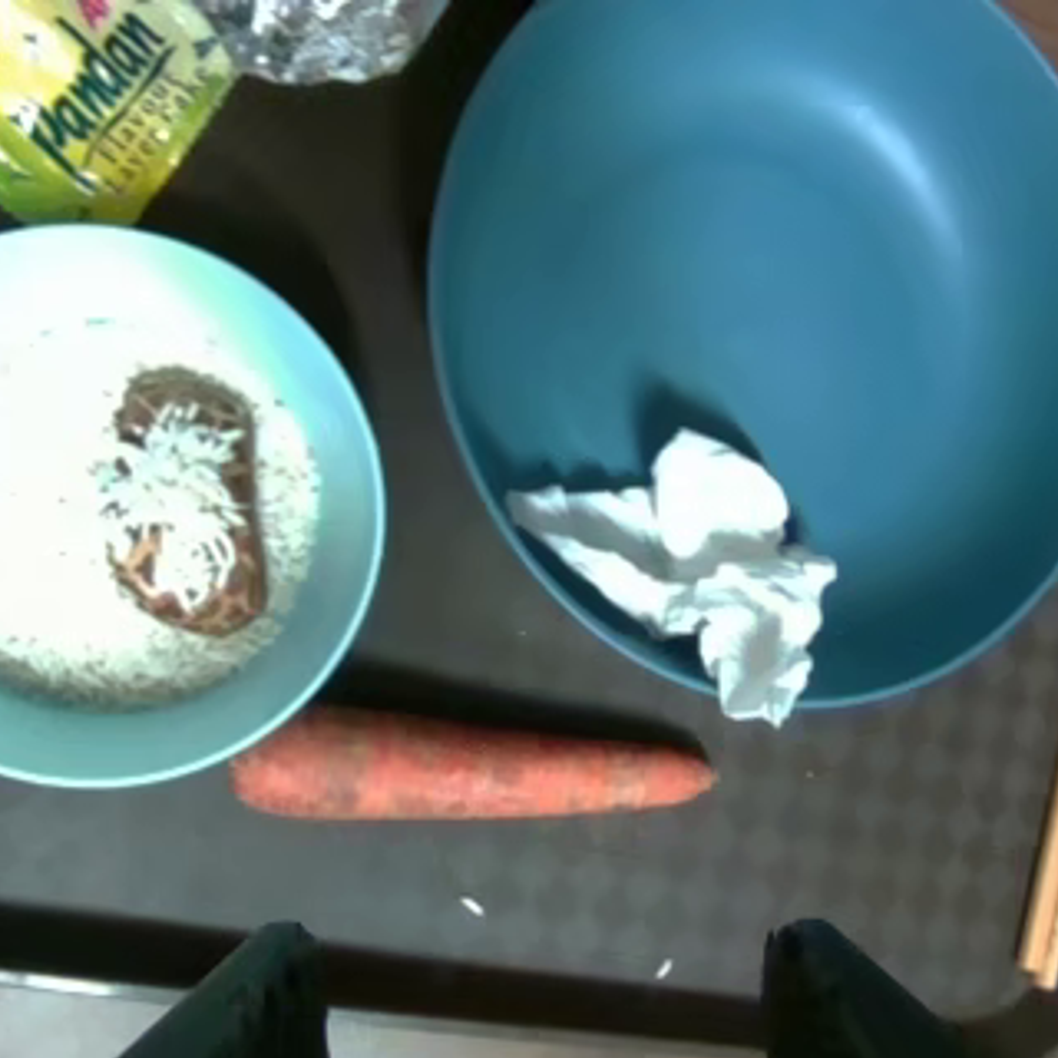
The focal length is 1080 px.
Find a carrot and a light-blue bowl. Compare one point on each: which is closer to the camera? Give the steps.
Carrot: pixel (358, 765), depth ≈ 26.5 cm
Light-blue bowl: pixel (71, 276), depth ≈ 24.0 cm
Compare the depths: 24.0 < 26.5
Closer to the camera: light-blue bowl
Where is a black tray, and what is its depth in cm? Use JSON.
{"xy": [580, 924], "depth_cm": 31.4}
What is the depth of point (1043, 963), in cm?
35.4
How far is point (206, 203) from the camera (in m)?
0.277
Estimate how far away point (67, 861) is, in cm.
27.4
